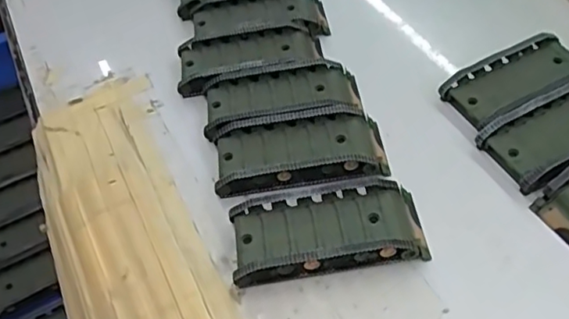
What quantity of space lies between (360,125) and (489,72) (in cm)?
9.2

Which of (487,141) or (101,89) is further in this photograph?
(101,89)

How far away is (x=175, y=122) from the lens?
14.60 inches

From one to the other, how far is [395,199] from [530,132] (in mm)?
91

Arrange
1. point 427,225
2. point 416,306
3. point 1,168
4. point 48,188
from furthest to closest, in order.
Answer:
point 1,168 → point 48,188 → point 427,225 → point 416,306

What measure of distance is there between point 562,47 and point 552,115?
2.61 inches

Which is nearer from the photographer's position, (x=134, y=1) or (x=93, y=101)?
(x=93, y=101)

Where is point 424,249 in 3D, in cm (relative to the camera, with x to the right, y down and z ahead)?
(7.1, 4.6, 29.0)

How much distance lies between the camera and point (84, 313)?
29.1cm

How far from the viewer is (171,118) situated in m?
0.373

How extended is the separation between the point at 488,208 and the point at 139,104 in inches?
9.02

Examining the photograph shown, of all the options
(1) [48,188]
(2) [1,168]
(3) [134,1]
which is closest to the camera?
(1) [48,188]

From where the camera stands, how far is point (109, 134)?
1.211 ft

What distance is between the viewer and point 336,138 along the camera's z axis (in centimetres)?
33.1

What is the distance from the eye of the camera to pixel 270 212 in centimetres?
30.5

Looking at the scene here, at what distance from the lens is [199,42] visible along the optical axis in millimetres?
395

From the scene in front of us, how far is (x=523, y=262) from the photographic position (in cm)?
28.7

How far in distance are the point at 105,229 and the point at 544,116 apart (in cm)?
25.6

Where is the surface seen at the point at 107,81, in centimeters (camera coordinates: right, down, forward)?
(-12.4, -5.5, 40.4)

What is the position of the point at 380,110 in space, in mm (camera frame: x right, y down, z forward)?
(61, -32, 366)

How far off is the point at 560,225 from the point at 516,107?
0.072 meters

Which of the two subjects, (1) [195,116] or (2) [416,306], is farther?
(1) [195,116]

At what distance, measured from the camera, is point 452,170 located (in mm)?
329
